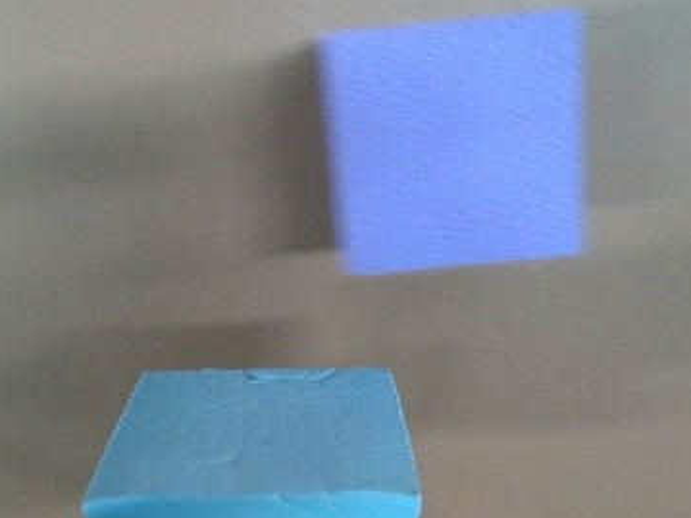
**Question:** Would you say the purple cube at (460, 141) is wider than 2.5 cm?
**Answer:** Yes.

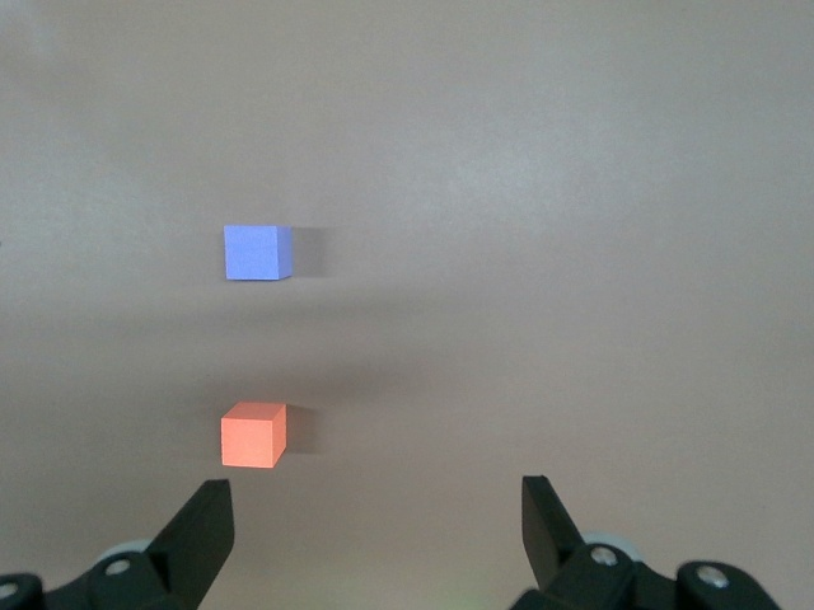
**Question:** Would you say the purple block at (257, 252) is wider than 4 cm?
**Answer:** Yes.

